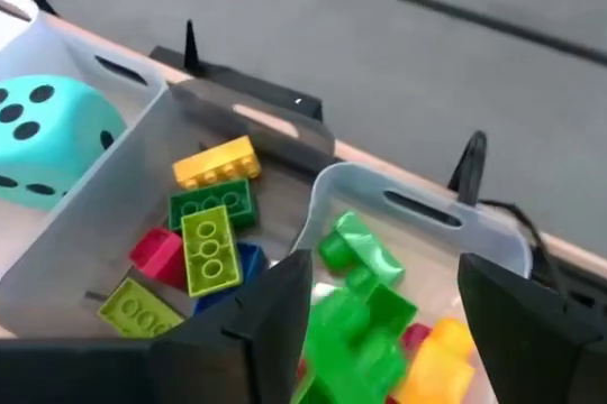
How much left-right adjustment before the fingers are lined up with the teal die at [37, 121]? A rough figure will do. Estimate: 23 cm to the left.
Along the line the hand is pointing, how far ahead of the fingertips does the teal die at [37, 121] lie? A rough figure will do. The teal die at [37, 121]: 16 cm.
